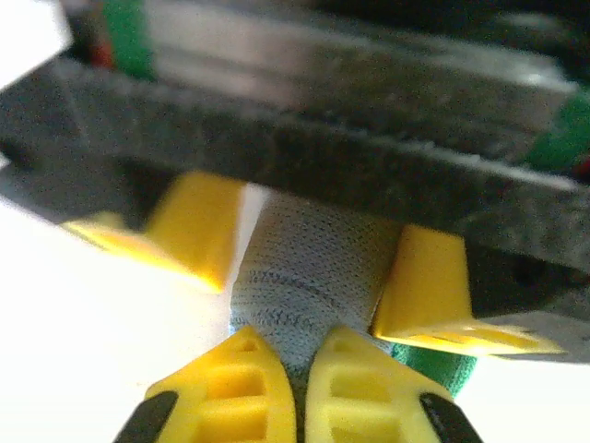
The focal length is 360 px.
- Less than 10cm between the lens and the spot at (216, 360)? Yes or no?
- yes
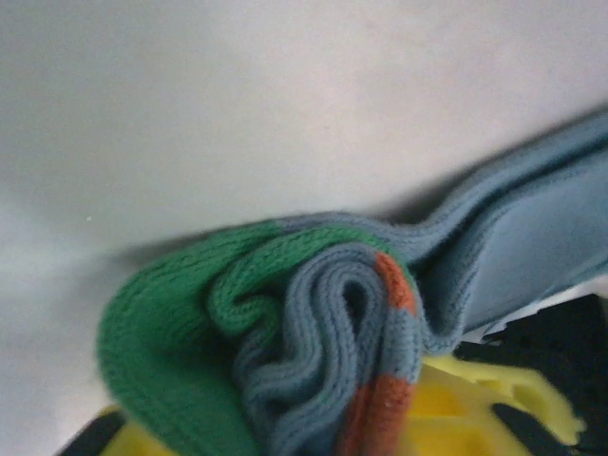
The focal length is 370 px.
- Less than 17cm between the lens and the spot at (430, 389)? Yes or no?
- yes
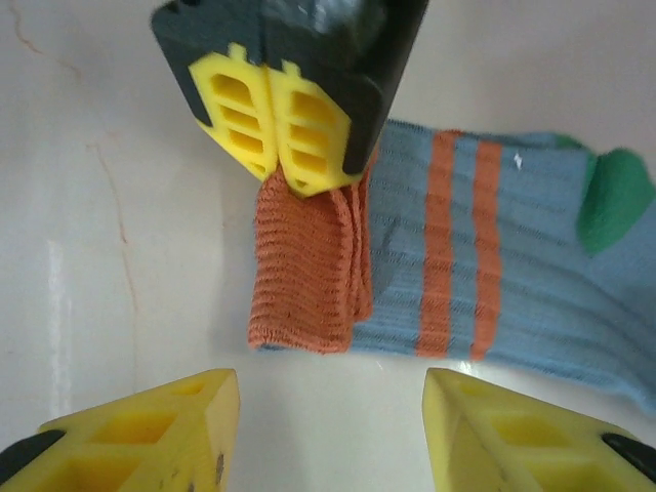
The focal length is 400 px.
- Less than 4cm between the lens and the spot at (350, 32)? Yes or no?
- no
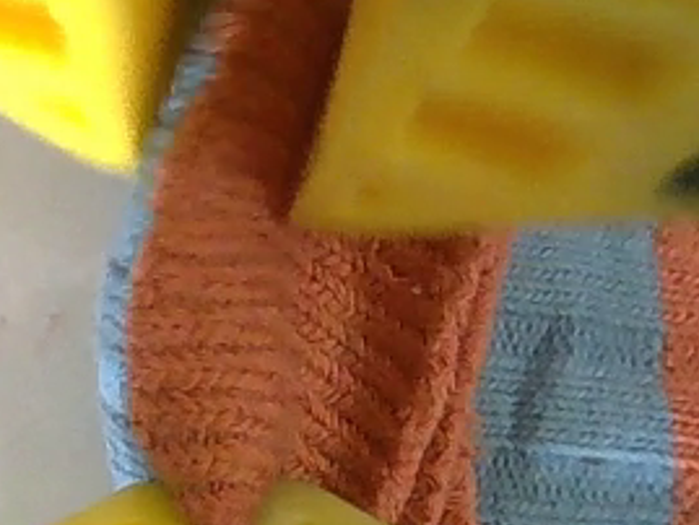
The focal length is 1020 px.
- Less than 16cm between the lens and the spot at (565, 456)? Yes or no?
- yes
